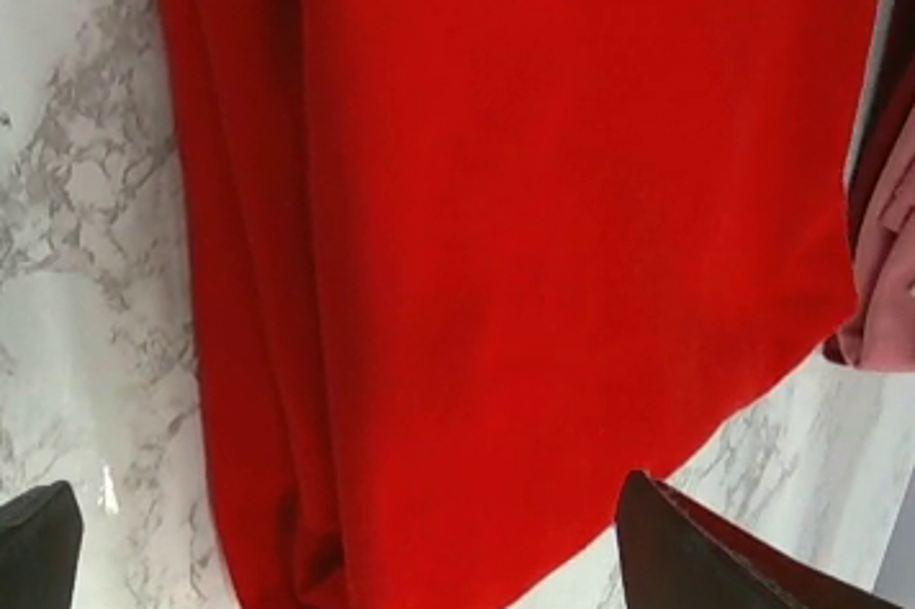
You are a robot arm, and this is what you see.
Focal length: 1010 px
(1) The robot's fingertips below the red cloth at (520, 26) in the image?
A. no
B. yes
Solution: B
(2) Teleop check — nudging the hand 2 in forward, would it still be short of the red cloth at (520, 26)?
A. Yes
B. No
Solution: A
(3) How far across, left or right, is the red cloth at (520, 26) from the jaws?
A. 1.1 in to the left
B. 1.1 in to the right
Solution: B
